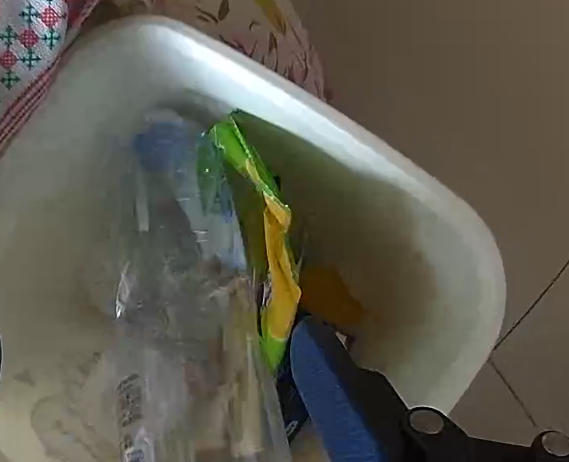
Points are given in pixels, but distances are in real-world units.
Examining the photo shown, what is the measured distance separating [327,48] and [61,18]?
0.35 m

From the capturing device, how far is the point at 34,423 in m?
0.23

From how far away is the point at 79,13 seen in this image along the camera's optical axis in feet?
0.53

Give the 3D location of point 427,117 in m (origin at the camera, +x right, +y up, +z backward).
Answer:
(0.143, 0.105, -0.457)

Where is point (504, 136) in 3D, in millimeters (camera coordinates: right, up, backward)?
(225, 87, -452)

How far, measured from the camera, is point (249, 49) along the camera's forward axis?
25.5 centimetres

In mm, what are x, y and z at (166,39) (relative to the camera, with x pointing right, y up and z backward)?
(-49, 84, -199)

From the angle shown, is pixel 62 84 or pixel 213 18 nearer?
pixel 62 84

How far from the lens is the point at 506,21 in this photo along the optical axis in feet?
1.52

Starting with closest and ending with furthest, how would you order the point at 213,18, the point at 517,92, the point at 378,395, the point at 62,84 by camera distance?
the point at 378,395
the point at 62,84
the point at 213,18
the point at 517,92

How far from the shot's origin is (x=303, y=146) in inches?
8.49

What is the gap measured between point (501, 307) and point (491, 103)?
340 mm

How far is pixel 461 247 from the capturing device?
0.19m

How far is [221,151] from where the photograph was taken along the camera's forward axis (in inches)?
9.09

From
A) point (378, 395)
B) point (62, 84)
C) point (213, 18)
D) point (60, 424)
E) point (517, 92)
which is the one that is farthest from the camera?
point (517, 92)

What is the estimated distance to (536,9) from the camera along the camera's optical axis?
46.3 cm

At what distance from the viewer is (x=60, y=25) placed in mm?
152

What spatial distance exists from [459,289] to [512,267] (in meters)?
0.28

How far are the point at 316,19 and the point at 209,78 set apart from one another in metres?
0.30

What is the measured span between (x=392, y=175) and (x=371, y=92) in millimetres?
297

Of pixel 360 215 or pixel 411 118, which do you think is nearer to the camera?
pixel 360 215

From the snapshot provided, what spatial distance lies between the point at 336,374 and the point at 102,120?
18.9 cm
